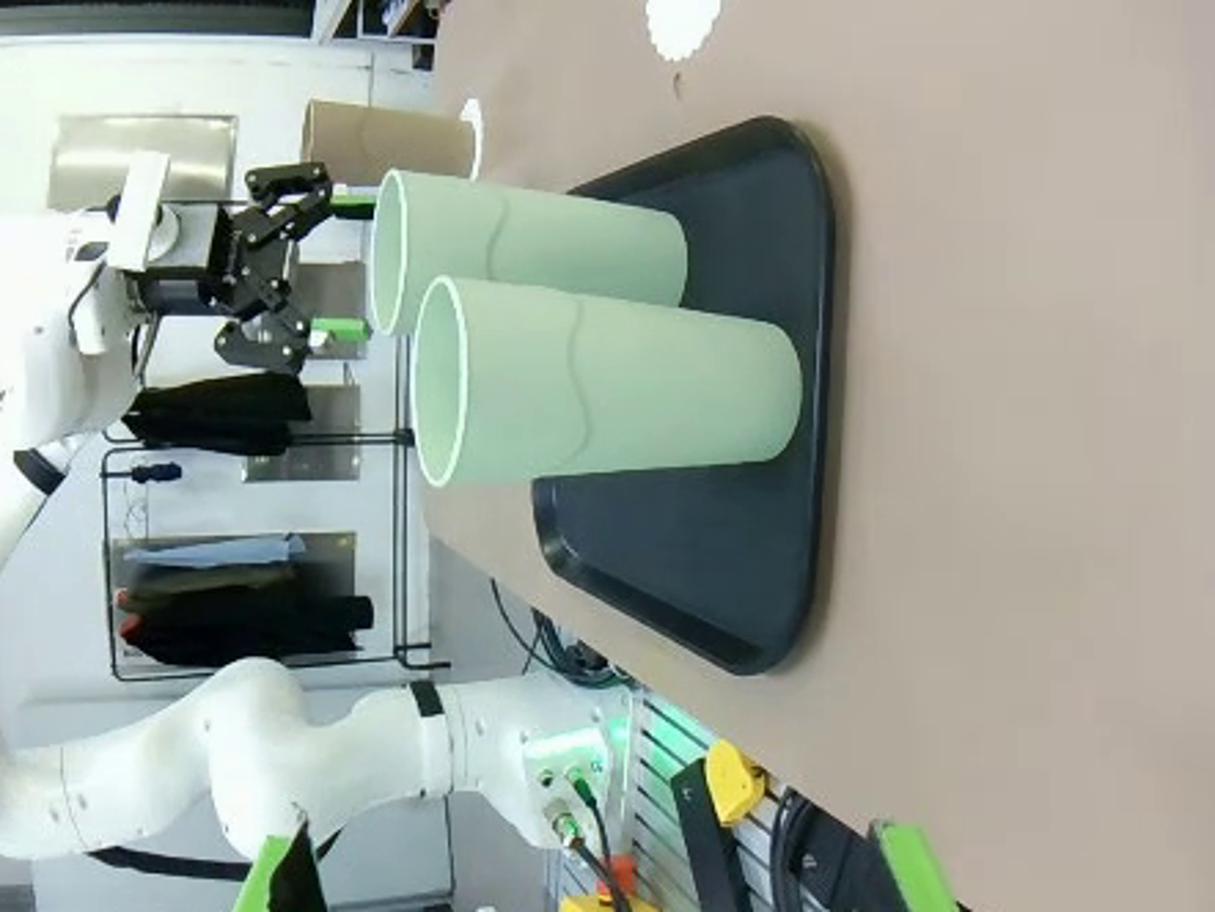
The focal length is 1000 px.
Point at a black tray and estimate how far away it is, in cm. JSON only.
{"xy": [705, 550], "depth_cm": 52.0}
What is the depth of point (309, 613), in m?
3.997
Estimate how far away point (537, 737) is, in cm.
94.4
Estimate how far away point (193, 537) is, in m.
3.910
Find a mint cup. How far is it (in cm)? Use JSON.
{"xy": [441, 226], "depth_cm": 45.3}
